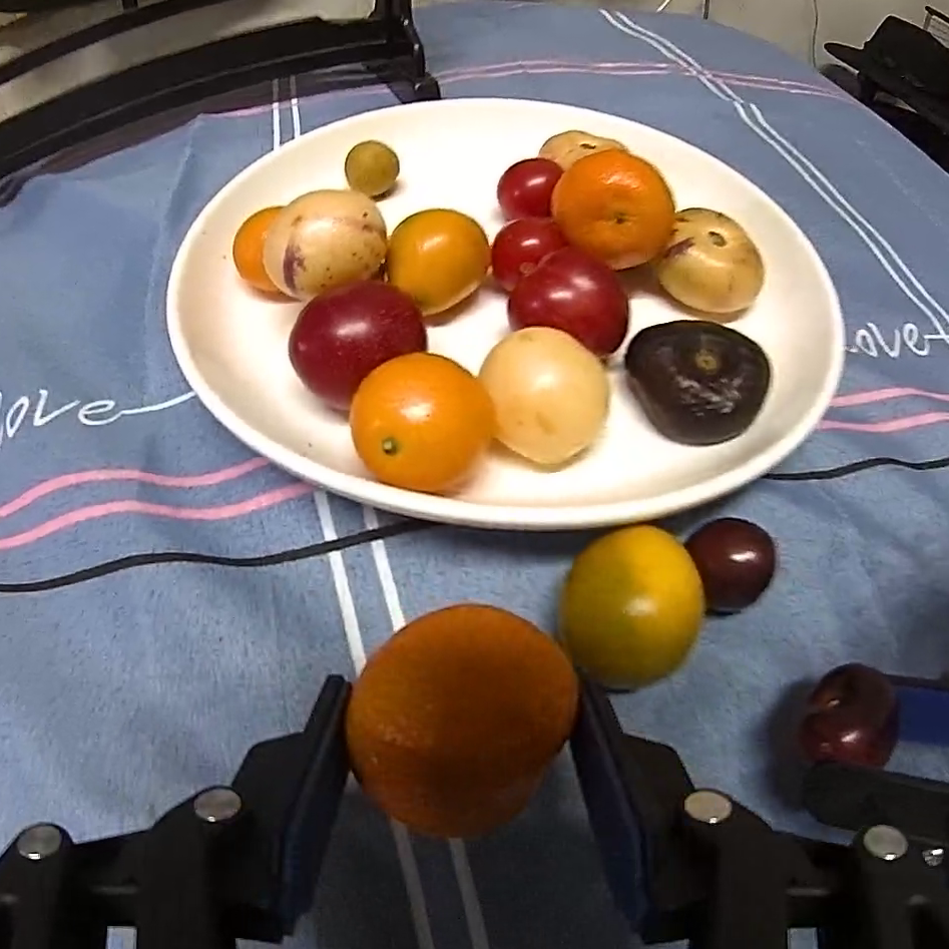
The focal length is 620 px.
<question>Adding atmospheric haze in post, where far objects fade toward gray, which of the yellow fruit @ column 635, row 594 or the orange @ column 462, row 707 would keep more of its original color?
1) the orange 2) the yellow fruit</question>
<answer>1</answer>
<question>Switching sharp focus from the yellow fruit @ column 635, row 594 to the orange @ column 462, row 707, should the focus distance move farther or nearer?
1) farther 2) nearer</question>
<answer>2</answer>
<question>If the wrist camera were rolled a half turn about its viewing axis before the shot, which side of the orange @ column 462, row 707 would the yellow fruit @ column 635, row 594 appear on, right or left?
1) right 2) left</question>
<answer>2</answer>
